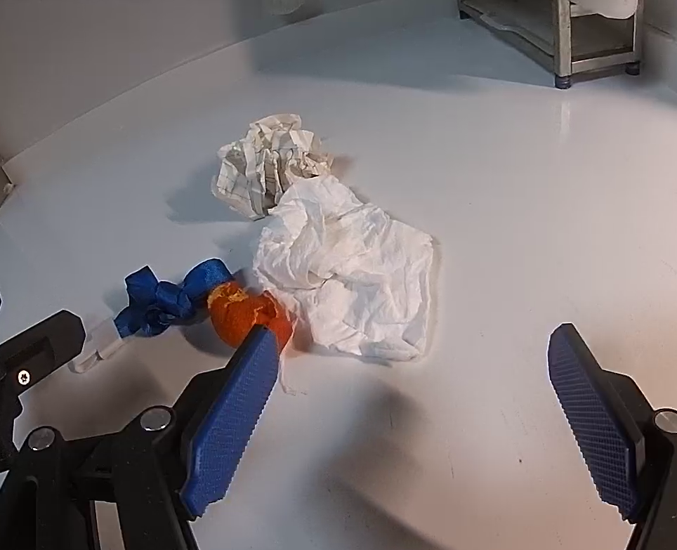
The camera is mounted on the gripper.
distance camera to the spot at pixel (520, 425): 13.6 centimeters
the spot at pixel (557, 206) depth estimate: 19.4 centimeters
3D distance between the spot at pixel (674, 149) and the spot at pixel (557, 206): 9.7 centimeters
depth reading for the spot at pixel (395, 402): 15.8 centimeters
